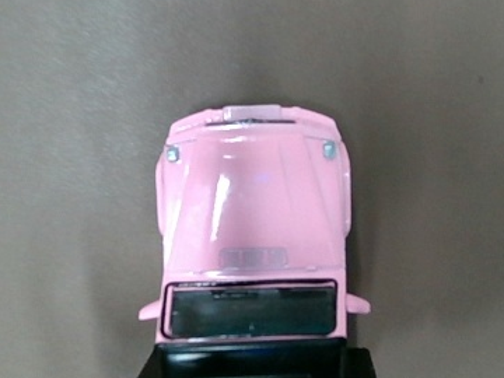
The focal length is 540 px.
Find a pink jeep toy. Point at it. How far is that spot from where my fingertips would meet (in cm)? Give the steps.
Where the fingertips would meet: pixel (260, 375), depth ~ 16.4 cm
Pink jeep toy: pixel (254, 191), depth ~ 13.7 cm
Forward = object depth - fingertip depth = 13.7 - 16.4 = -2.7 cm
Right of the fingertips ~ 0.0 cm
Down from the fingertips ~ -5.7 cm
Total distance = sqrt(forward**2 + right**2 + down**2) = sqrt((-2.7)**2 + 0.0**2 + (-5.7)**2) = 6.3 cm
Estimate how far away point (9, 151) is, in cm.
15.8
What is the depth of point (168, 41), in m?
0.157
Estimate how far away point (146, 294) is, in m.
0.166
